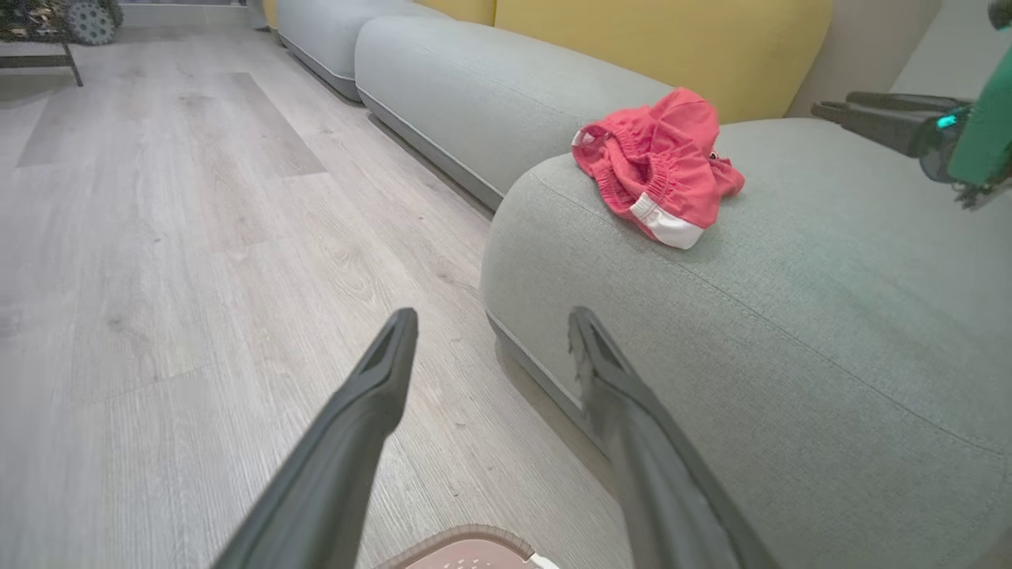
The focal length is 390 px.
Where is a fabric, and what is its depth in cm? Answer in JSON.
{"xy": [648, 156], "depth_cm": 41.3}
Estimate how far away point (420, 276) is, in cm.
83.2
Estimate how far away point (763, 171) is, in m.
0.507
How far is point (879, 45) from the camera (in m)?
0.907
